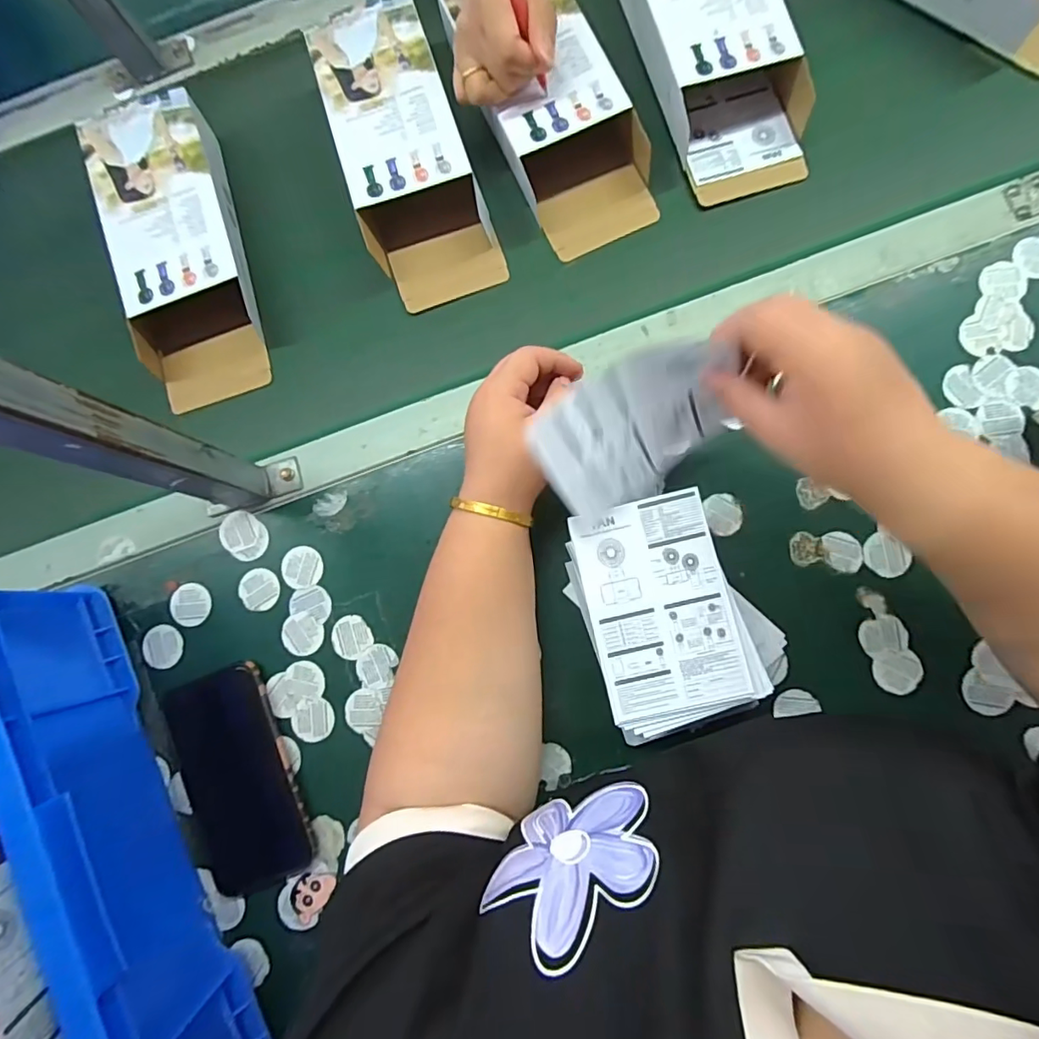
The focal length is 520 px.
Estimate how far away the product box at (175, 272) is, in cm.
44.8
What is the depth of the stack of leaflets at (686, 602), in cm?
36.9
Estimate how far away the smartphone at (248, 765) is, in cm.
40.2
